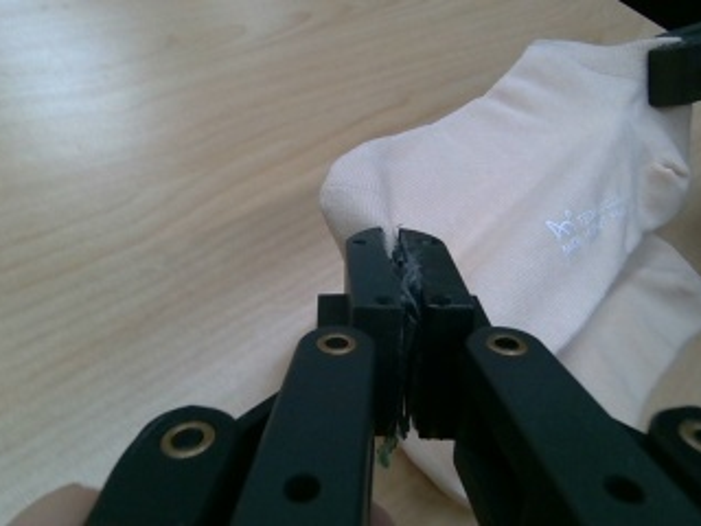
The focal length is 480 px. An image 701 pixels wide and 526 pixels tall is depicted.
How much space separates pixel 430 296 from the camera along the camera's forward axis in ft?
0.271

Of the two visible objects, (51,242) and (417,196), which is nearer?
(417,196)

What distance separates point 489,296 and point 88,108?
187 millimetres

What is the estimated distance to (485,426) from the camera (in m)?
0.071

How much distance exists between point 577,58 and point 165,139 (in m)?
0.171

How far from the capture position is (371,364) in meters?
0.070

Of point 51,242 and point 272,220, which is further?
point 272,220

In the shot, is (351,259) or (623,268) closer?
(351,259)

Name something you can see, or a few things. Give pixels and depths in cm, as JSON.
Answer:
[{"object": "sock", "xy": [524, 174], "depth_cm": 15.8}]

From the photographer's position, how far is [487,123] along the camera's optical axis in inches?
6.53

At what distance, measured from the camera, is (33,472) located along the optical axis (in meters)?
0.123

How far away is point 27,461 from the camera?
12.4 cm

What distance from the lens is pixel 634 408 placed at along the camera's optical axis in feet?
0.597

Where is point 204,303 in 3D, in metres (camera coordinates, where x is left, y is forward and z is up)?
(0.050, 0.164, -0.014)

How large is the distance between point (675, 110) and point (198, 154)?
0.198m

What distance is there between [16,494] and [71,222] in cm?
9.1

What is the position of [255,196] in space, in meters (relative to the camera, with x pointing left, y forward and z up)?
(0.040, 0.199, 0.028)

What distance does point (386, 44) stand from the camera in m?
0.300
